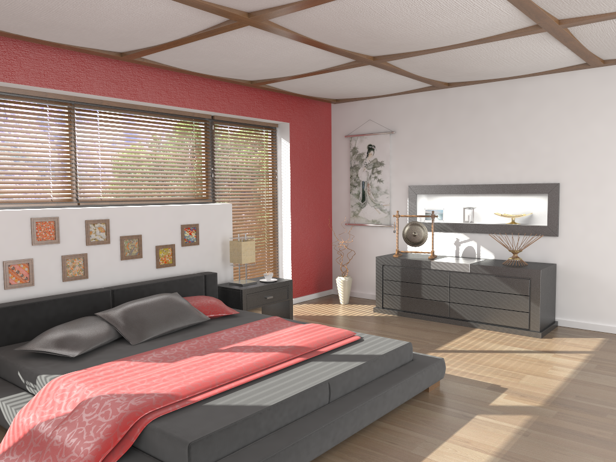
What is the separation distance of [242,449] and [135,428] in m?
0.48

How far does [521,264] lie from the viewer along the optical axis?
5.01 meters

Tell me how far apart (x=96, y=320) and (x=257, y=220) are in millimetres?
2648

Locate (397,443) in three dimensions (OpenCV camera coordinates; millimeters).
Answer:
(467, 1104, 2770)

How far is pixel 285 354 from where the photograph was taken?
10.3 feet

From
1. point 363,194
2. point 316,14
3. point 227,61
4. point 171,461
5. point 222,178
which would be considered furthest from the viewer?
point 363,194

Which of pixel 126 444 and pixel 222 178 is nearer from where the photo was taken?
pixel 126 444

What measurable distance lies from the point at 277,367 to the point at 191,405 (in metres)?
0.60

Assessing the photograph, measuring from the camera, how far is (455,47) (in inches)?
155

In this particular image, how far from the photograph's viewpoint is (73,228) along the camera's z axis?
4084mm

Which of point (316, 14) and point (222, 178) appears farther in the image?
point (222, 178)

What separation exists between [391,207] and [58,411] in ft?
14.5

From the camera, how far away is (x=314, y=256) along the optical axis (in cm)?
656

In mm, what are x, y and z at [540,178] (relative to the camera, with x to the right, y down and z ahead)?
(2254, -504, 5172)

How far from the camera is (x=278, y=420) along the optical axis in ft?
8.29

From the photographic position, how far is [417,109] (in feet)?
19.5

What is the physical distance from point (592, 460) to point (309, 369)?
147cm

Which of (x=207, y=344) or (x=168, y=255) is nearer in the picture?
(x=207, y=344)

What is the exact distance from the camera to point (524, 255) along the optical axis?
531cm

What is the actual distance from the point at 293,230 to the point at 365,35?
3065 millimetres

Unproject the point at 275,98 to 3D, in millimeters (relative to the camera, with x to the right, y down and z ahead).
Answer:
(-357, -1470, 5912)

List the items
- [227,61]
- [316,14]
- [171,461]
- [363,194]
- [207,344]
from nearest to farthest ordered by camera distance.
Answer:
[171,461]
[316,14]
[207,344]
[227,61]
[363,194]

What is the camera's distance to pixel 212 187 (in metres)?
5.53
